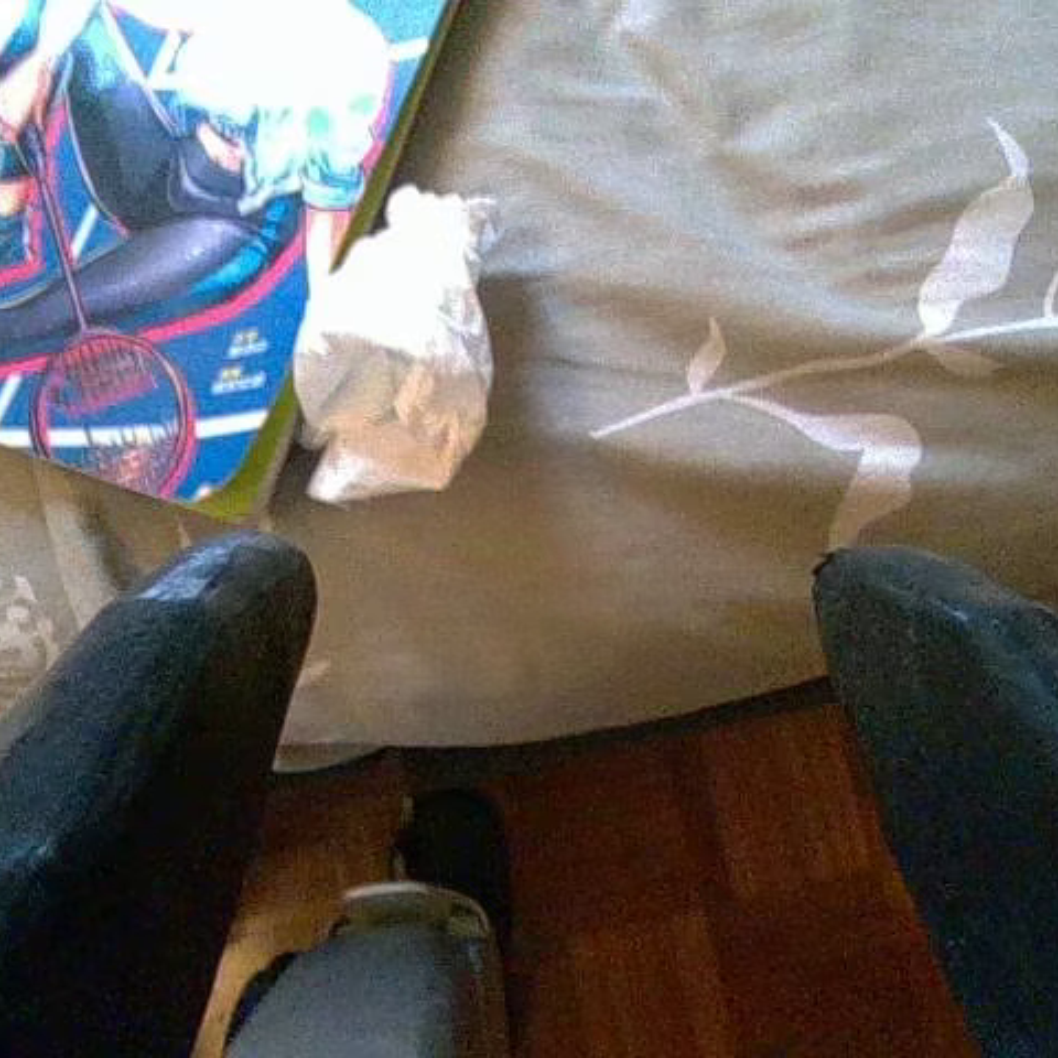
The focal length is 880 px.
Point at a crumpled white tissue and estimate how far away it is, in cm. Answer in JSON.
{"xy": [395, 344], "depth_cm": 17.7}
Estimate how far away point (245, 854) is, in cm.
8.3
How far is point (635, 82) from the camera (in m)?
0.236
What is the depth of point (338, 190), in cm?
21.5
